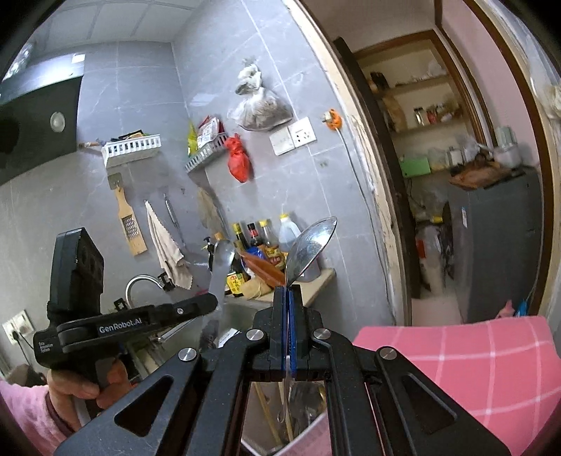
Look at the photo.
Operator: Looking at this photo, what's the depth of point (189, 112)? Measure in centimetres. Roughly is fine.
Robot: 94
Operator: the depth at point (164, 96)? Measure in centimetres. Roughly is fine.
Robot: 84
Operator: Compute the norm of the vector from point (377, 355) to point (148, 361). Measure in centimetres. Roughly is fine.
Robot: 74
